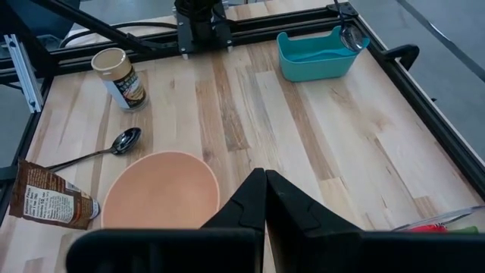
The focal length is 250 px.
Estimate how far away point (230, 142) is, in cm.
44.2
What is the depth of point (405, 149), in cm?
41.6
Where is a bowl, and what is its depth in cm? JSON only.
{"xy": [162, 196], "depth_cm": 37.2}
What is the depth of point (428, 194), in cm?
37.2
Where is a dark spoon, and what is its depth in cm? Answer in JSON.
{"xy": [125, 141], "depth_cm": 43.0}
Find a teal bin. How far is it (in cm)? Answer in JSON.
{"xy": [326, 63], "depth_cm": 47.3}
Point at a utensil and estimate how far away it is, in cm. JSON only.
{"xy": [351, 34], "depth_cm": 49.1}
